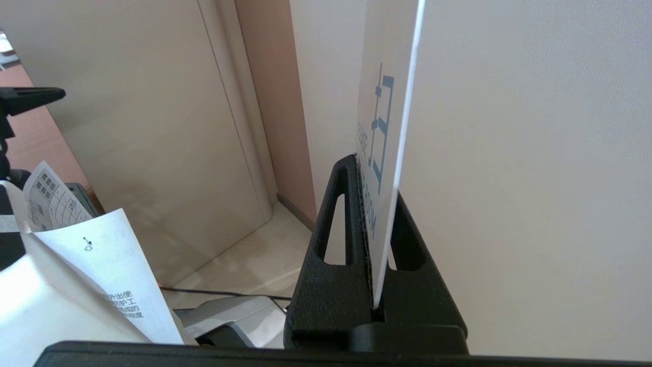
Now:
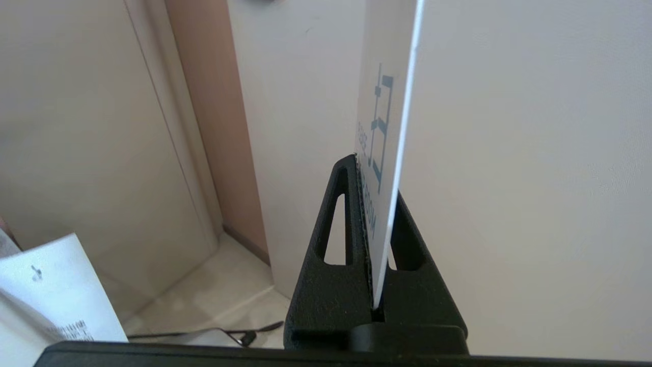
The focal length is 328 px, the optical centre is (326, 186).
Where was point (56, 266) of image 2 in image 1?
[105, 239]
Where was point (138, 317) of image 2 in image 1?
[198, 274]
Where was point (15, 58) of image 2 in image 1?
[93, 30]
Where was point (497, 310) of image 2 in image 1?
[561, 317]
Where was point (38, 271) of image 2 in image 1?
[90, 242]
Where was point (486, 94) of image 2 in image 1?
[578, 70]
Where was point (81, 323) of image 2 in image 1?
[128, 293]
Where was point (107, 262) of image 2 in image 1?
[171, 222]
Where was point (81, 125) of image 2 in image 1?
[149, 94]
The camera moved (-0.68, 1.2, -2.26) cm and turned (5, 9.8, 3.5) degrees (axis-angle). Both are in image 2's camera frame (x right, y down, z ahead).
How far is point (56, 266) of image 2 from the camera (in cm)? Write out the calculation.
In image 1: (105, 239)
Lens distortion: small
With the camera's turn undone = (105, 239) rotated by (-5, -9.8, -3.5) degrees = (11, 297)
Disparity in x = 11 - 56 = -45 px
Pixels from centre = 11 - 326 = -315 px
Depth = (focal length * move right - pixels from centre * move ahead) / disparity = (328 * (-0.68) - (-315) * (-2.26)) / (-45) = (-223.04 - 711.9) / (-45) = -934.94 / (-45) = 20.8 cm
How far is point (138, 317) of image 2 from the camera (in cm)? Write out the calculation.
In image 1: (198, 274)
Lens distortion: small
With the camera's turn undone = (198, 274) rotated by (-5, -9.8, -3.5) degrees = (130, 325)
Disparity in x = 130 - 138 = -8 px, too small to triangulate
Depth by eye ~ 96.1 cm
